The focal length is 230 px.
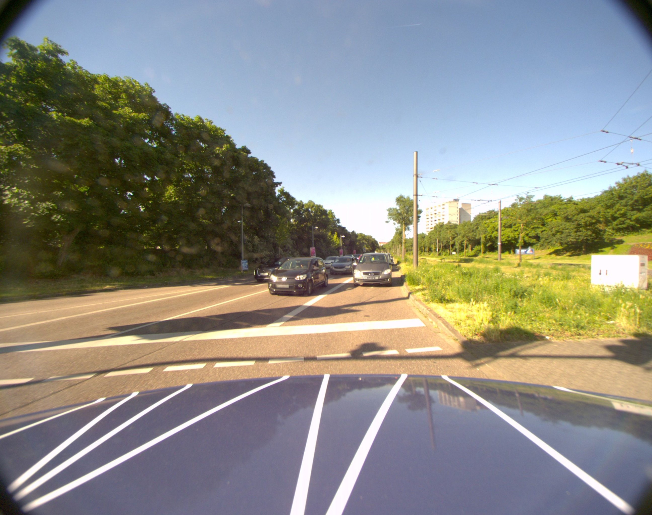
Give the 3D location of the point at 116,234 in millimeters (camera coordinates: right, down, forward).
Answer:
(-14883, -1773, 16139)

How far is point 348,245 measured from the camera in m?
72.1

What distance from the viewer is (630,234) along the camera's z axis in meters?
36.5

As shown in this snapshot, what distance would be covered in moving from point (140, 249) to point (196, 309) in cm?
1255

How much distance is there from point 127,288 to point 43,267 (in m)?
3.96

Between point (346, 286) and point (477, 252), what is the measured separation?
7434 cm

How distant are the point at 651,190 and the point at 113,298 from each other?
63.7 meters

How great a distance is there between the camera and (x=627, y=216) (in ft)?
116

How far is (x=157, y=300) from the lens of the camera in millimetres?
9107

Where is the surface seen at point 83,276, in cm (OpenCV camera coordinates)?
(-1355, 94, 1274)

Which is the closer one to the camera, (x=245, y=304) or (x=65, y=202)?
(x=245, y=304)

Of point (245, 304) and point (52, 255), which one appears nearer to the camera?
point (245, 304)

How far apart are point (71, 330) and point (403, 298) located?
9.15 meters

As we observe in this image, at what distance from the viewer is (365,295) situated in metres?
8.78

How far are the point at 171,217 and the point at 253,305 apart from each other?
39.4 ft

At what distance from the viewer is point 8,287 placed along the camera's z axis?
10411 mm

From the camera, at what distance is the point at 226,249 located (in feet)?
79.7

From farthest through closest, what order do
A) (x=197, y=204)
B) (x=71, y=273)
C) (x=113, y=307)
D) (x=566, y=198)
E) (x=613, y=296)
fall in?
(x=566, y=198), (x=197, y=204), (x=71, y=273), (x=113, y=307), (x=613, y=296)

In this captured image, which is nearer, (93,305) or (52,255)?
(93,305)

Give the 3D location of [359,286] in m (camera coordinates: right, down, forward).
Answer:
(1.55, 1.31, 11.16)

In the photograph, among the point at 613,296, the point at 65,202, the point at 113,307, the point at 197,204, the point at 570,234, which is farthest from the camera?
the point at 570,234

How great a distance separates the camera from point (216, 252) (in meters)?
23.9

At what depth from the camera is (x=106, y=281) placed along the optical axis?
12930 mm
